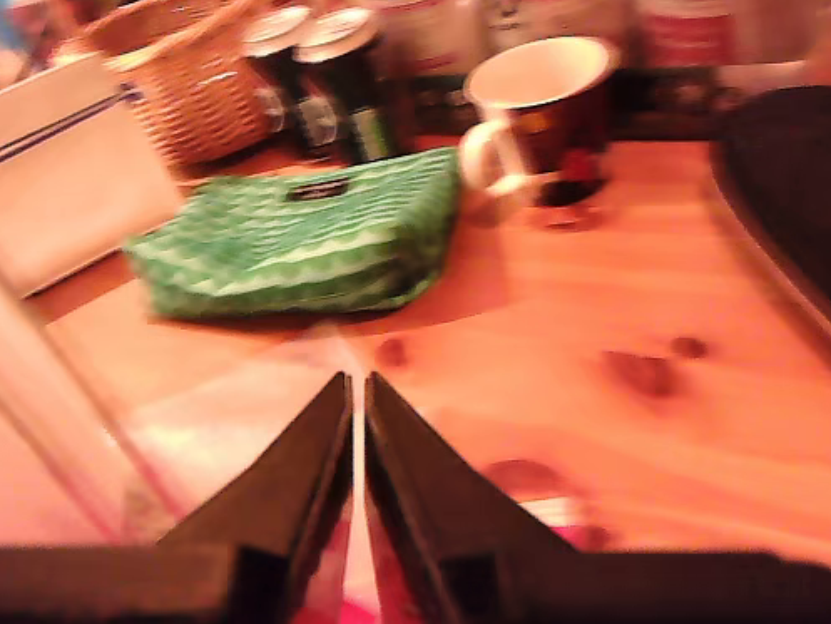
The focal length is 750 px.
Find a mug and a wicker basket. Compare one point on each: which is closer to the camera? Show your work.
Mug: at (547, 114), depth ≈ 43.6 cm
Wicker basket: at (173, 44), depth ≈ 61.0 cm
Compare the depths: 43.6 < 61.0
Answer: mug
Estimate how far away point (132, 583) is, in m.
0.054
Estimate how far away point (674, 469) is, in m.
0.316
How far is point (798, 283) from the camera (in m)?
0.338
